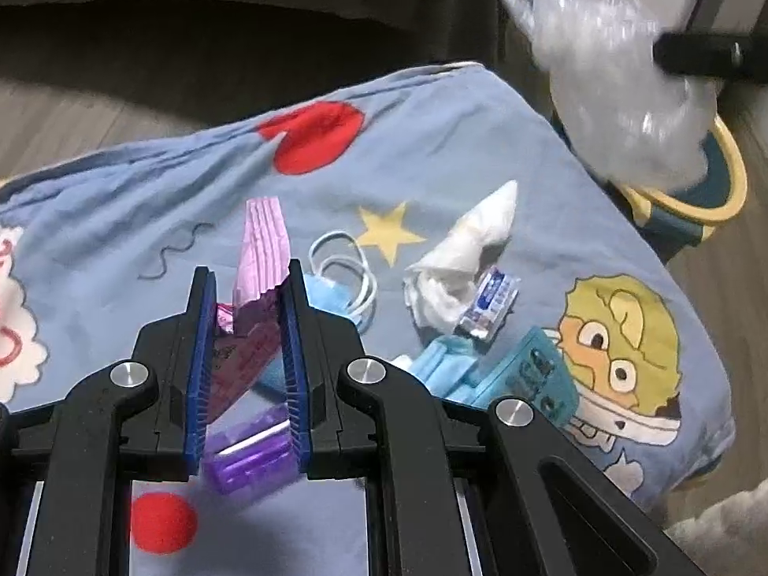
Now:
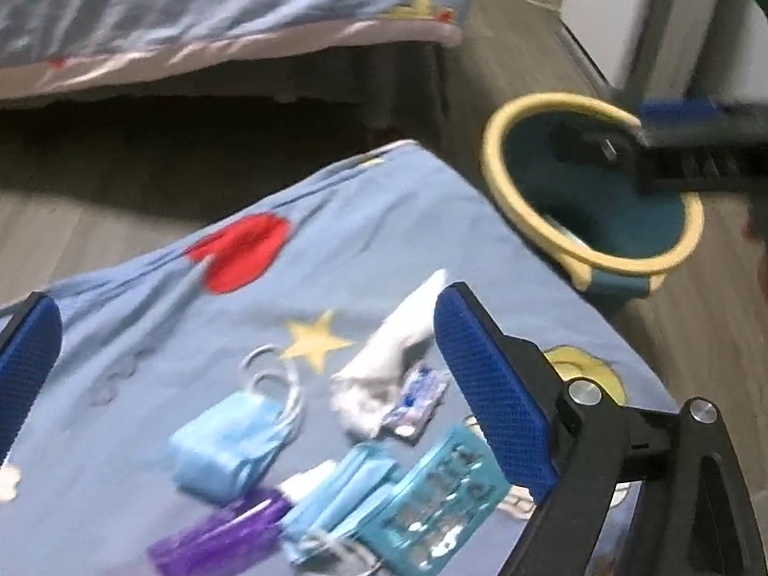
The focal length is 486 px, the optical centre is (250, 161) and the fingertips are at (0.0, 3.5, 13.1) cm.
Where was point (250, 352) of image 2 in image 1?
[321, 236]
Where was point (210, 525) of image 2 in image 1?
[267, 422]
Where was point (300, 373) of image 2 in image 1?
[371, 263]
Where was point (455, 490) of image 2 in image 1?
[532, 400]
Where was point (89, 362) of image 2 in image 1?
[138, 234]
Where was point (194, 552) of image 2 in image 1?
[246, 453]
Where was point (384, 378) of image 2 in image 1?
[464, 272]
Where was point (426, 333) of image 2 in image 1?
[502, 236]
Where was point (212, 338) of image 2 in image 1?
[278, 218]
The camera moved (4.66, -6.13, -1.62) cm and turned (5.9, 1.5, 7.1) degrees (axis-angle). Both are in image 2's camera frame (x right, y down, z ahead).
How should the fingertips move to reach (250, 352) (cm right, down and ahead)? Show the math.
In image 1: (321, 236)
Lens distortion: too large to triangulate
Estimated depth ≈ 33.5 cm
Right of the camera ≈ 0.1 cm
Down from the camera ≈ 14.0 cm
Offset = (right, down, depth) − fingertips = (0.1, 14.0, 33.5) − (0.0, 3.5, 13.1) = (0.1, 10.5, 20.4) cm
Between the fingers? no
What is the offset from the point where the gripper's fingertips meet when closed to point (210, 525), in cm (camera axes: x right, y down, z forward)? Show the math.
In image 1: (267, 422)
Lens distortion: too large to triangulate
Estimated depth ≈ 22.1 cm
Right of the camera ≈ -2.3 cm
Down from the camera ≈ 21.0 cm
Offset = (right, down, depth) − fingertips = (-2.3, 21.0, 22.1) − (0.0, 3.5, 13.1) = (-2.3, 17.5, 9.0) cm
Between the fingers? no
